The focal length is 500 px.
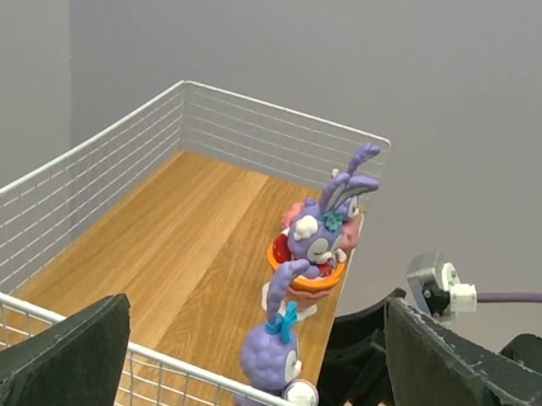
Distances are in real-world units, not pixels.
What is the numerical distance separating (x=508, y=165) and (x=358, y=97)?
0.232 meters

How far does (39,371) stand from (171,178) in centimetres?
36.0

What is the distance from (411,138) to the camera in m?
0.683

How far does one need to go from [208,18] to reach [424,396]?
615 mm

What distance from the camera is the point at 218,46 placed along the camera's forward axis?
658 millimetres

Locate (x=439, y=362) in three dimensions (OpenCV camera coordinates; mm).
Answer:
(34, 32, 96)

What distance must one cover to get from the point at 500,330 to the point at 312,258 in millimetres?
687

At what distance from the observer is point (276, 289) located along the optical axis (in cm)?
22.2

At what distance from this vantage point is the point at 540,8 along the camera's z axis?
57.6cm

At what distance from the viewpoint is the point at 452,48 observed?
61.4cm

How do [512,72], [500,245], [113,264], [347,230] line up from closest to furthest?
[113,264] → [347,230] → [512,72] → [500,245]

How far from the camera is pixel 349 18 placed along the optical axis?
61.6cm

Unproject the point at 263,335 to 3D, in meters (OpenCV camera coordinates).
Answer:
(-0.004, 0.064, 0.236)

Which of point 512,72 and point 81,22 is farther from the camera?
point 81,22

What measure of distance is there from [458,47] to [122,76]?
0.447 metres

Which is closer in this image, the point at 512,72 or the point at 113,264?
the point at 113,264

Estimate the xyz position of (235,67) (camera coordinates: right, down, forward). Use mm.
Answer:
(-47, -180, 670)

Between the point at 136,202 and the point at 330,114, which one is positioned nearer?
the point at 136,202

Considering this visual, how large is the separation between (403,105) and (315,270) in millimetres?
430

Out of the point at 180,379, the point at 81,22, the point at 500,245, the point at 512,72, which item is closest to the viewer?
the point at 180,379

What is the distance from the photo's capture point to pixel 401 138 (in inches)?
26.98

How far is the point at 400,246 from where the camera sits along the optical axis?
77.7cm

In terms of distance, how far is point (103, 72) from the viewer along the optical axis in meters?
0.702
